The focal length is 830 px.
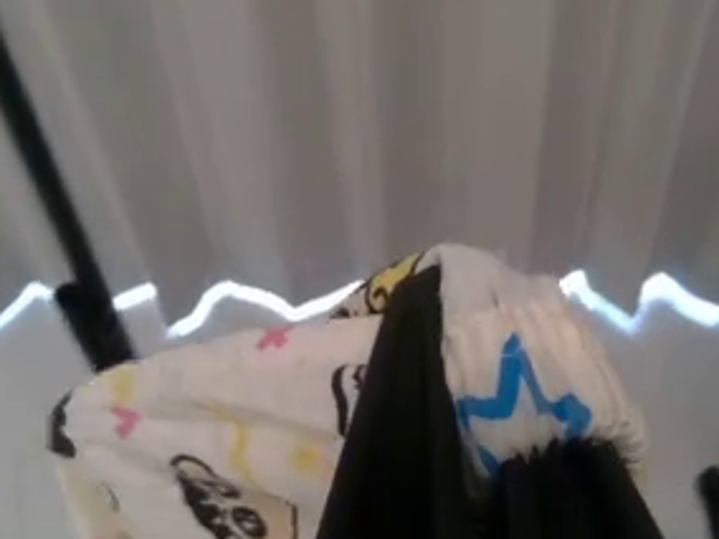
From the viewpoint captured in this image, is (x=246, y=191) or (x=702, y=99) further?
(x=246, y=191)

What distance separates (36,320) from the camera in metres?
1.548

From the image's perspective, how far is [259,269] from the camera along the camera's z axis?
1488 mm

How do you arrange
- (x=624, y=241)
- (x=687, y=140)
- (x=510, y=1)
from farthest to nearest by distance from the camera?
(x=624, y=241)
(x=687, y=140)
(x=510, y=1)

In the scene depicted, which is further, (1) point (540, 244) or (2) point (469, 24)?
(1) point (540, 244)

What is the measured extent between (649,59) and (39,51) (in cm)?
84.9

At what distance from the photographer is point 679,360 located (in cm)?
142.9

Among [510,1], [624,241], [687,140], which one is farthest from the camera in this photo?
[624,241]

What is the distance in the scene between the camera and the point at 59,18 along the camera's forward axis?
1123 mm

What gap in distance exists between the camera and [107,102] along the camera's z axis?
1.220m

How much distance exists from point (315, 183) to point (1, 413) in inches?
26.80

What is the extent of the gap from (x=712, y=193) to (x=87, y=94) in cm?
98.6

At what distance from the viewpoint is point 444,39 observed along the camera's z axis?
1.152 metres

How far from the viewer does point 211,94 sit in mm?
1216

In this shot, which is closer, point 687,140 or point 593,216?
point 687,140

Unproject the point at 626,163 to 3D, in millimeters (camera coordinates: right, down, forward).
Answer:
(424, -166, 1290)

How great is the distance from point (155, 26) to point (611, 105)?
0.666 m

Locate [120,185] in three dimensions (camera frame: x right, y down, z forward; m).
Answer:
(-0.378, -0.131, 1.330)

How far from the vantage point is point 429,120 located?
1255 mm

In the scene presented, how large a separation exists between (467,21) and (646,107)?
30.4 centimetres

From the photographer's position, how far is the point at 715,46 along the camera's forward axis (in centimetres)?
113.0

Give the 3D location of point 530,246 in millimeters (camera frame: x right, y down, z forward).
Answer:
(298, -38, 1412)

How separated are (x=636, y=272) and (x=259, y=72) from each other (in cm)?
72.7
